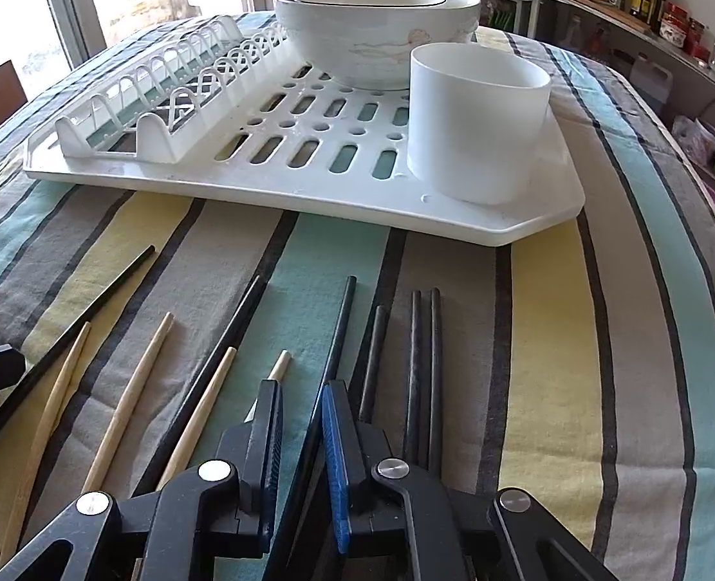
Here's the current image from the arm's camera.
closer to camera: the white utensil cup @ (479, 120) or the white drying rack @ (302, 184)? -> the white utensil cup
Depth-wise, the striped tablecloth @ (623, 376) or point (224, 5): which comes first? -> the striped tablecloth @ (623, 376)
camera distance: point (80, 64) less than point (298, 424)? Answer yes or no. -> no
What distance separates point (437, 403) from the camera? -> 5.2 in
